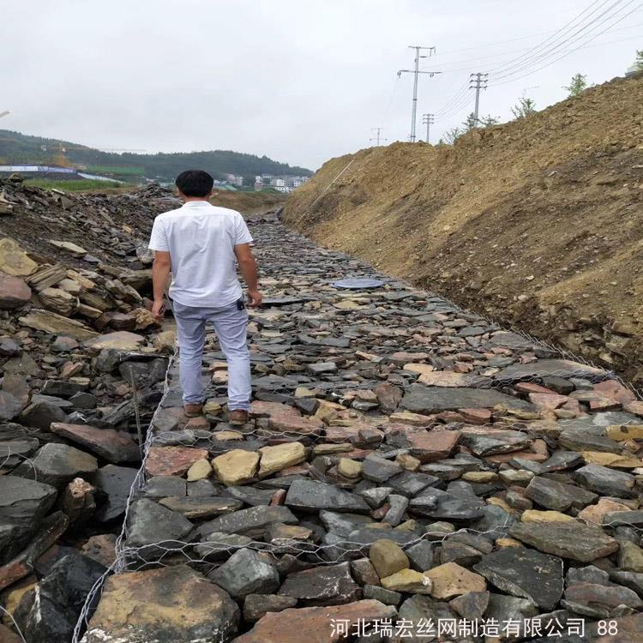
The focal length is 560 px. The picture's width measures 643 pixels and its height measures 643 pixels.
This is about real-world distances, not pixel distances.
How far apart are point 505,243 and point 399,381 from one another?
5345mm

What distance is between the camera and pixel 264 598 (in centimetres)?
244

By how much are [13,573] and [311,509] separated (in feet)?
5.31

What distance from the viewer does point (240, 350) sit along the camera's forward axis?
425 cm

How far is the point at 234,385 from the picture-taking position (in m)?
4.29

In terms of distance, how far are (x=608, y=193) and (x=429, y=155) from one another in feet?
56.6

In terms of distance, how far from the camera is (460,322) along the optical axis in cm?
762

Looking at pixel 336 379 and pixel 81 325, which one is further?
pixel 81 325

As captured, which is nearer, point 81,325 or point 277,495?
point 277,495

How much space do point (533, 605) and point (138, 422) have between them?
3159 mm

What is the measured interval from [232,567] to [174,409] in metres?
2.26

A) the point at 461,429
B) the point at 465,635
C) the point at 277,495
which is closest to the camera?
the point at 465,635

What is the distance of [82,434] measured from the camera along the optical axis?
426 centimetres

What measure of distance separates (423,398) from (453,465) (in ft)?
4.40

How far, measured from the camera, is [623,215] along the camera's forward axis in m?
8.12

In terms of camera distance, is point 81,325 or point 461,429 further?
point 81,325

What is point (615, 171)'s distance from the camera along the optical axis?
31.8ft

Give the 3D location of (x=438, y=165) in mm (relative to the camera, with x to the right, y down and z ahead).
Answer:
(4084, -5431, 19469)

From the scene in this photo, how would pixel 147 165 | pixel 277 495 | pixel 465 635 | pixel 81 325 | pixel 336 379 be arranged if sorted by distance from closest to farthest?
pixel 465 635, pixel 277 495, pixel 336 379, pixel 81 325, pixel 147 165

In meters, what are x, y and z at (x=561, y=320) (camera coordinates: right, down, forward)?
(2.84, -0.02, 6.62)

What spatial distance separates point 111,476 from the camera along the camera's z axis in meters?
3.96

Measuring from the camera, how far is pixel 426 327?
7523 millimetres

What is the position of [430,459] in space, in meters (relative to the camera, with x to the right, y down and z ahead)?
(0.74, 0.93, 3.77)
